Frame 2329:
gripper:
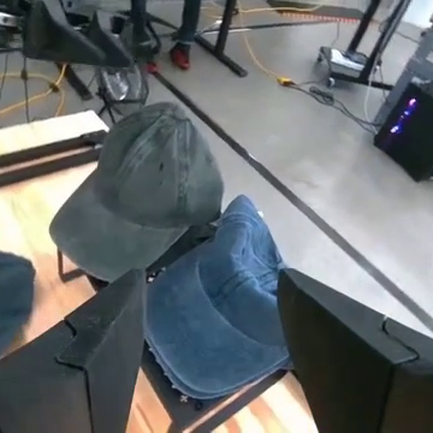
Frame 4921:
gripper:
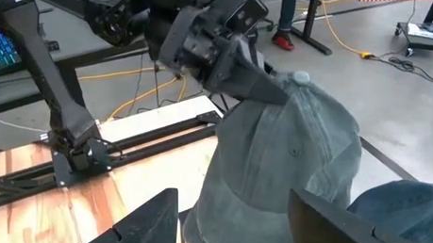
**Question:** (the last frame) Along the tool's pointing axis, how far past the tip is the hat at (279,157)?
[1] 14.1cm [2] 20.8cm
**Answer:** 2

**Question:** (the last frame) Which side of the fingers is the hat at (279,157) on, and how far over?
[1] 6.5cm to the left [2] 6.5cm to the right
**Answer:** 2

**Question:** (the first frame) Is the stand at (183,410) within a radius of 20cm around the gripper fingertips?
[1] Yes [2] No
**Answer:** 2

